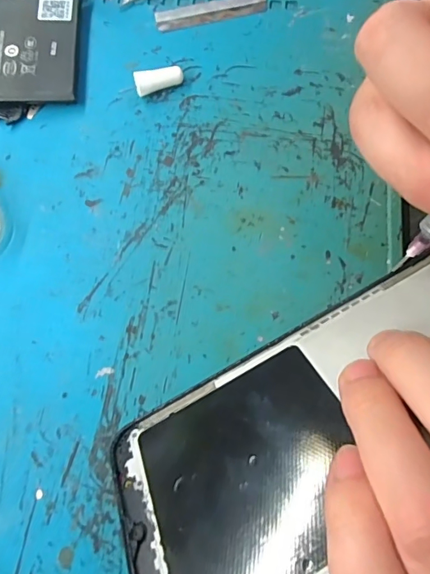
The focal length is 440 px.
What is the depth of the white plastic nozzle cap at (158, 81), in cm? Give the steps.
Edges: (134, 85), (184, 77)
True size ~ 2.4 cm
Size in pixels = sqrt((184 - 134)**2 + (85 - 77)**2) = 51 px
Depth = focal length * true size / size in pixels = 440 * 2.4 / 51 = 20.7 cm
